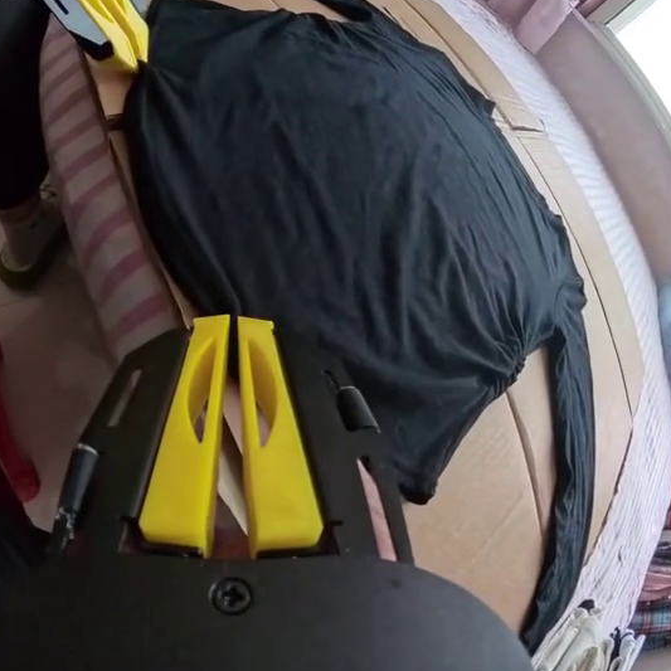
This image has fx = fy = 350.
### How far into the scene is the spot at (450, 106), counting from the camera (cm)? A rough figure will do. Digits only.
57

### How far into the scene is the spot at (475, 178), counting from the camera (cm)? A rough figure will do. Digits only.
51

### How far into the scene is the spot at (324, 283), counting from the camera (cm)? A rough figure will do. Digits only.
30

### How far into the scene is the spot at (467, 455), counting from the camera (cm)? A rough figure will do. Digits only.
36

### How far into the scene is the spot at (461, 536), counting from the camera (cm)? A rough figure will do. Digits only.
33

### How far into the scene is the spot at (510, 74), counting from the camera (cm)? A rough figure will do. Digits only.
109

